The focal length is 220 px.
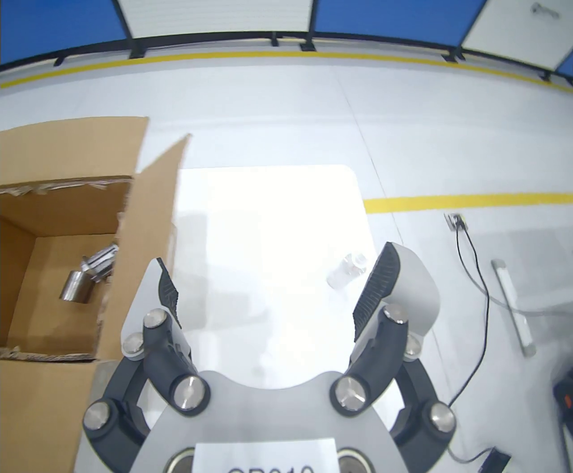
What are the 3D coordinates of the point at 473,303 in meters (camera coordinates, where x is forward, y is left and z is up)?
(0.975, -0.933, -0.321)

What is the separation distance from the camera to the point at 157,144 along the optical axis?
1317mm

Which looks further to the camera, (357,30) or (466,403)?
(357,30)

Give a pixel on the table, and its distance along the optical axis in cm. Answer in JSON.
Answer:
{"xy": [268, 200], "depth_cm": 47.0}

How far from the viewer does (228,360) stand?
0.352 m

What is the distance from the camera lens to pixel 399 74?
1.812 metres

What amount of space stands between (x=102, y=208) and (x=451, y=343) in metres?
1.283

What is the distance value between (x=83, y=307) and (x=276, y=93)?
1743 mm

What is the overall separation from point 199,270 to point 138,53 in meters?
2.334

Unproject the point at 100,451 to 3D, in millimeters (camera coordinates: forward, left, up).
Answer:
(55, 50, -61)

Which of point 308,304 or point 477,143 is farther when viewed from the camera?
point 477,143

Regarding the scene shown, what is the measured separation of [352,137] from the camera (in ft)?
4.733

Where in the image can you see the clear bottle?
(347, 270)

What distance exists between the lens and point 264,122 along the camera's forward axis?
1.453 meters

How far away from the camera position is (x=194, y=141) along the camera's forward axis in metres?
1.343

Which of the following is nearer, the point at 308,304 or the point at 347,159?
the point at 308,304

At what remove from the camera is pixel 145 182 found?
0.875 feet

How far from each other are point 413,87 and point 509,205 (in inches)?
48.68

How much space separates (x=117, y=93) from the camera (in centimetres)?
149.4
